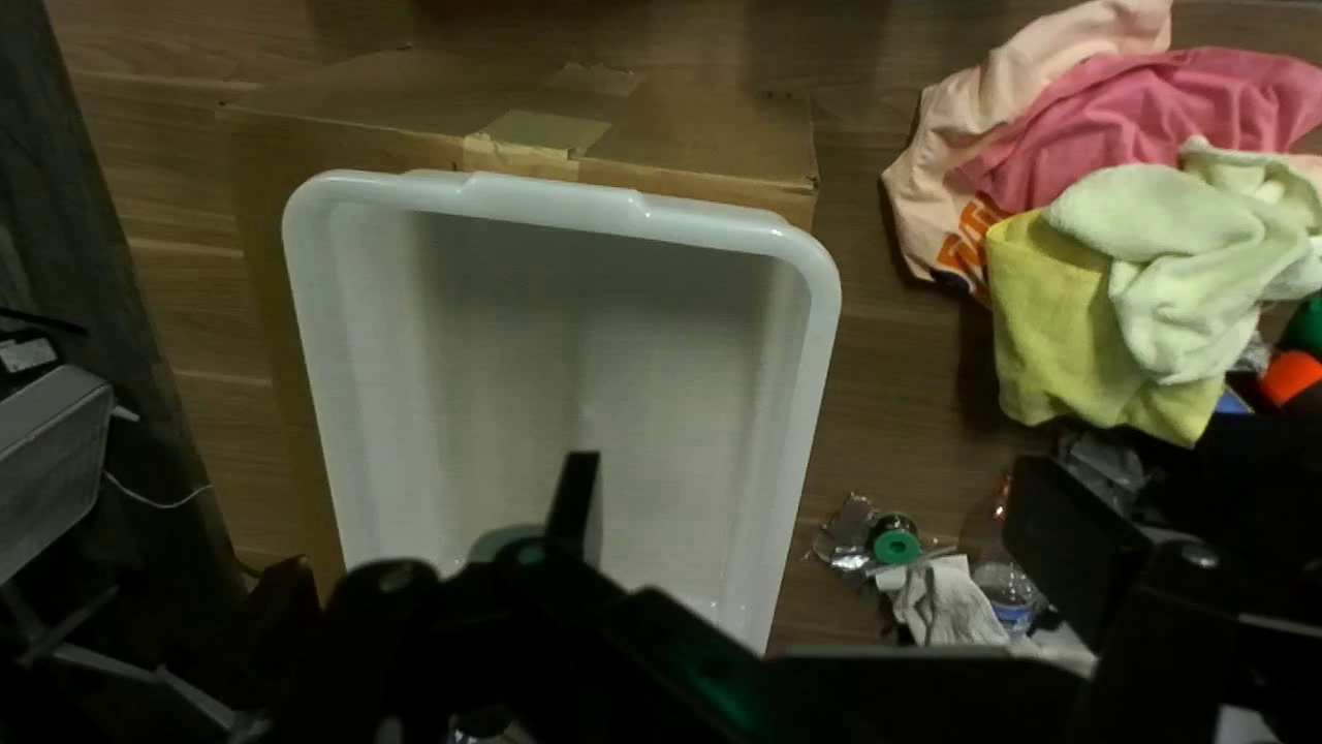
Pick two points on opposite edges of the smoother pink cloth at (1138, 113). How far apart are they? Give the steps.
True size ~ 8.0 cm
Opposite edges: (1126, 57), (1150, 163)
Apparent size = sqrt((1150 - 1126)**2 + (163 - 57)**2) = 109 px
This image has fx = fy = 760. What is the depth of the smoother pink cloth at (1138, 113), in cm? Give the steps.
Depth = focal length * true size / apparent size = 760 * 8.0 / 109 = 55.8 cm
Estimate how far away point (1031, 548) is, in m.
0.150
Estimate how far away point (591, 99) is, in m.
0.552
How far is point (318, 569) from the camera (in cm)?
64.2
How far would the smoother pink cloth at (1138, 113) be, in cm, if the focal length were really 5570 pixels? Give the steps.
Depth = focal length * true size / apparent size = 5570 * 8.0 / 109 = 408.8 cm
